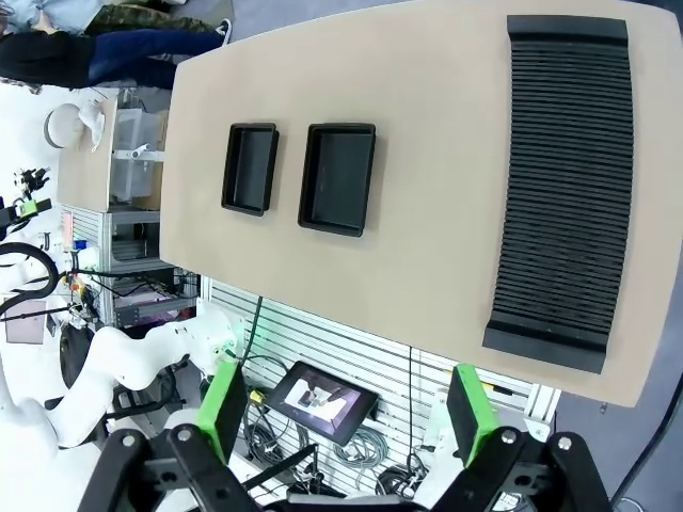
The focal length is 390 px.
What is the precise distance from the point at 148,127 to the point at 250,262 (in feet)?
5.29

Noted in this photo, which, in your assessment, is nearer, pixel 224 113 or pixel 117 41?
pixel 224 113

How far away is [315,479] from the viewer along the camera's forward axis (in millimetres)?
946

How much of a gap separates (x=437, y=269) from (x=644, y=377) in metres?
0.37

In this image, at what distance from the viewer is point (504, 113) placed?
49.9cm

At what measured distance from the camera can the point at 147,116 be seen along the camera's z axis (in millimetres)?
1882

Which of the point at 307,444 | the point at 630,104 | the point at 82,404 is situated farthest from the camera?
the point at 307,444

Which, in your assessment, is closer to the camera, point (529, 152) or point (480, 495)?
point (480, 495)

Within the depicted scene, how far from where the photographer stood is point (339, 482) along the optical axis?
92.4 cm

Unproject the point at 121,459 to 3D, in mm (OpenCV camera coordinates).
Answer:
(-57, 50, 78)

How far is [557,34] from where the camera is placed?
39.7 cm

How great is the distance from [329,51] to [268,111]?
0.610 feet

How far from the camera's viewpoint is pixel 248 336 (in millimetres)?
1067

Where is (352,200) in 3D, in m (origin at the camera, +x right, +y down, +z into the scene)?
(0.020, -0.115, 0.664)

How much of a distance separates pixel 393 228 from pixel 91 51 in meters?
1.89

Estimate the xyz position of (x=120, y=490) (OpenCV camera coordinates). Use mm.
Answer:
(-54, 54, 70)

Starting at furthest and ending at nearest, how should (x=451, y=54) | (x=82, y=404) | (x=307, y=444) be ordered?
(x=307, y=444)
(x=82, y=404)
(x=451, y=54)

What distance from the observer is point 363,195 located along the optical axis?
61.8 cm

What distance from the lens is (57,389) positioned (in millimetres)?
2499

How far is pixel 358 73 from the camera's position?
629 millimetres

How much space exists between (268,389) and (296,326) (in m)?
0.23

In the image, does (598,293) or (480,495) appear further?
(598,293)

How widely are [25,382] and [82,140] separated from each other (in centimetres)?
202.5
